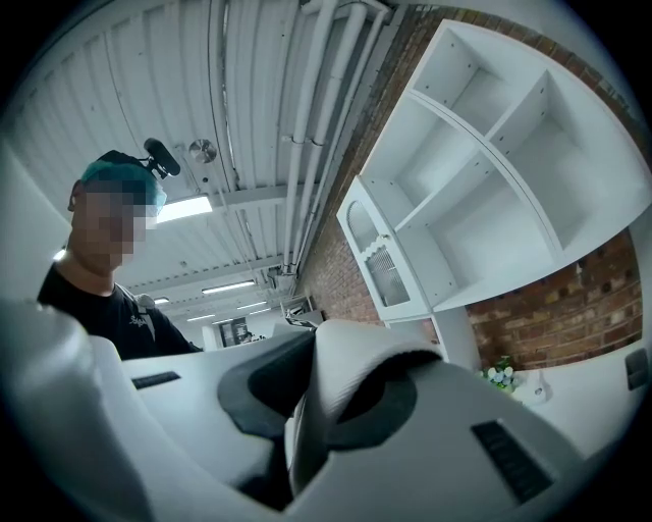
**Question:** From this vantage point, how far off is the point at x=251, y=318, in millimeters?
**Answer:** That's 3695 mm.

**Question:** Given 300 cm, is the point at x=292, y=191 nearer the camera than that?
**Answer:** Yes

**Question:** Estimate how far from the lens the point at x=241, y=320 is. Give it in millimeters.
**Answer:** The point at x=241, y=320 sits about 3776 mm away.

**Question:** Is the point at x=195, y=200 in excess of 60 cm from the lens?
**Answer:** Yes

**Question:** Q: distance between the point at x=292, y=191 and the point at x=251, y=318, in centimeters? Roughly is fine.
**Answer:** About 358 cm apart.

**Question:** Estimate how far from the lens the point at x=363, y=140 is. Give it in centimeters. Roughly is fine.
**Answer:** 96 cm, roughly.

